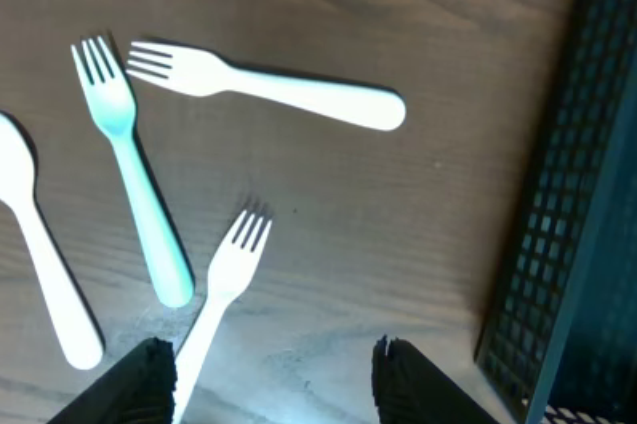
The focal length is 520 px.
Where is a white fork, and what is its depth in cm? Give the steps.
Position in the image: (181, 69)
Opposite edges: (128, 58), (403, 117)
Span in pixels = sqrt((403 - 128)^2 + (117 - 58)^2) = 281 px
Real span ≈ 16.4 cm
Distance = focal length * real span / span in pixels = 520 * 16.4 / 281 = 30.3 cm
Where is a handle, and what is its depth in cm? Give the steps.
Position in the image: (164, 255)
Opposite edges: (124, 138), (180, 306)
Span in pixels = sqrt((180 - 124)^2 + (306 - 138)^2) = 177 px
Real span ≈ 10.4 cm
Distance = focal length * real span / span in pixels = 520 * 10.4 / 177 = 30.6 cm
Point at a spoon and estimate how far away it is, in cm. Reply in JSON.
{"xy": [0, 152], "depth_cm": 29.8}
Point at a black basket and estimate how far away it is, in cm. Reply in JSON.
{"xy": [629, 340], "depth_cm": 31.9}
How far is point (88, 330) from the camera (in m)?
0.307
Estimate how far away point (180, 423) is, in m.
0.315
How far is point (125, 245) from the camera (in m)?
0.307
